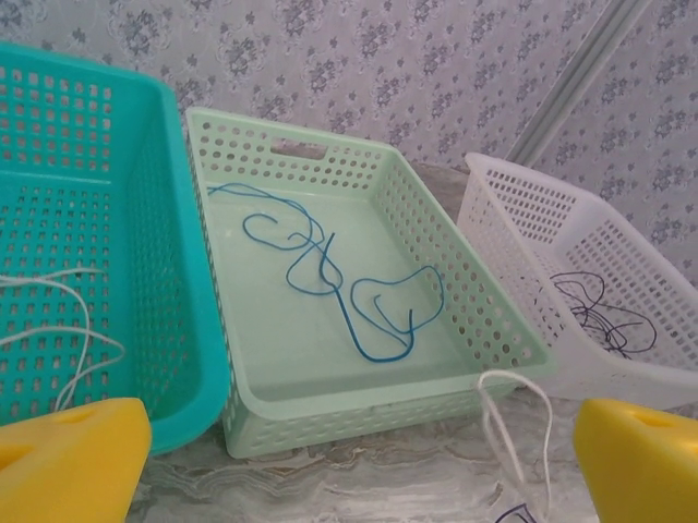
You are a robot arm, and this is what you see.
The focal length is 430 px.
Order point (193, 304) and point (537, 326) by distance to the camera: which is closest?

point (193, 304)

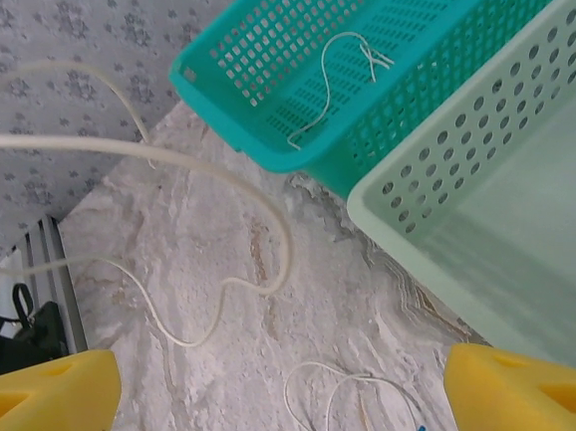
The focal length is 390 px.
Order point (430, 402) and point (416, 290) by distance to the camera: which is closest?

point (430, 402)

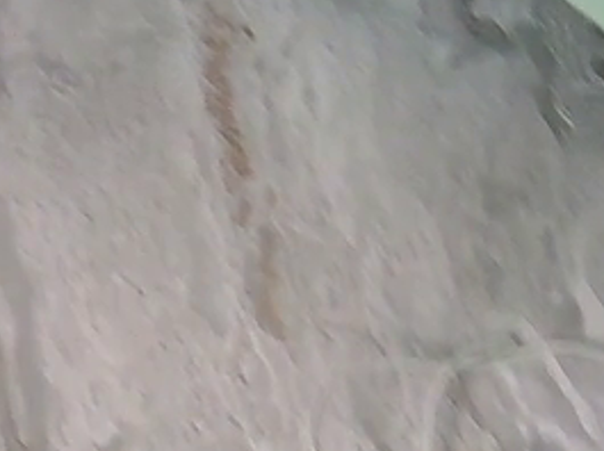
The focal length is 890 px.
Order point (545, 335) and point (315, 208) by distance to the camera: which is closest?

point (545, 335)

